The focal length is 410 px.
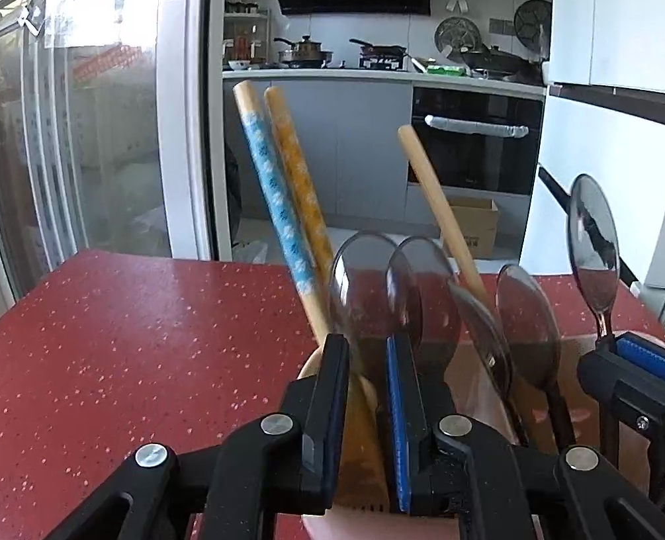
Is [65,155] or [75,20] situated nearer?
[75,20]

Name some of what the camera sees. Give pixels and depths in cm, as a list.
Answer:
- spoon (593, 239): 12.7 cm
- red tabletop (114, 371): 31.1 cm

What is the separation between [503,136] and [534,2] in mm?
931

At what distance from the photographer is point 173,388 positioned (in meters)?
0.301

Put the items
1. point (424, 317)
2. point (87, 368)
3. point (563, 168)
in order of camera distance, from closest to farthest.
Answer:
point (424, 317) → point (87, 368) → point (563, 168)

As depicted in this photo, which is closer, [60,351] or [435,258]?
[435,258]

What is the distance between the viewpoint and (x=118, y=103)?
522mm

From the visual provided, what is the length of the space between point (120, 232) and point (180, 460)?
69.3cm

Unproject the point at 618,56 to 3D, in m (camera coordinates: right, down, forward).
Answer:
(0.522, -0.389, 0.539)

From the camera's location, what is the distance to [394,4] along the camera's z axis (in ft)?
6.073

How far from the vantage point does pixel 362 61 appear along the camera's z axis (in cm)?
186.7

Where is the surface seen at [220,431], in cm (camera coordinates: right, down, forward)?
(-8.0, 11.4, 26.5)

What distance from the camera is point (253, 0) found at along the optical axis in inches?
80.57

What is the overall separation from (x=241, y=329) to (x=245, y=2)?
2411mm

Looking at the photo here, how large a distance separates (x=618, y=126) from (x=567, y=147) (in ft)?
1.102

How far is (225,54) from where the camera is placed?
2058mm

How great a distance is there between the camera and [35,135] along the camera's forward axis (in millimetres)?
558

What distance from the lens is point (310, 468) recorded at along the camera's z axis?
0.243 feet
